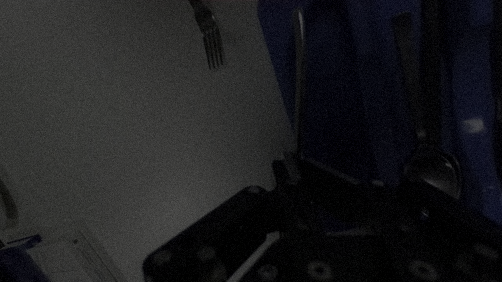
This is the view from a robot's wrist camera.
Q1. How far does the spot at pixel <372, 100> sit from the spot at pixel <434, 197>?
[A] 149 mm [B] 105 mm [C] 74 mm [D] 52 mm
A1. A

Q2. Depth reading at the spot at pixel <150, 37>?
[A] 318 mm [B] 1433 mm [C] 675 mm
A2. A

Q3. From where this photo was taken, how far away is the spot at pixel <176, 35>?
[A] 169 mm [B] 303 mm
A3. B

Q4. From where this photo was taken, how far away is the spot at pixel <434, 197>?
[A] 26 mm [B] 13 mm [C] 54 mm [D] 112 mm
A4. D

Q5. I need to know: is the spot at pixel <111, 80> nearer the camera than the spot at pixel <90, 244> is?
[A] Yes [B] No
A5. A

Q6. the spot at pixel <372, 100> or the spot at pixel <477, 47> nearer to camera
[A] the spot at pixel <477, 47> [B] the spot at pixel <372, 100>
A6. A

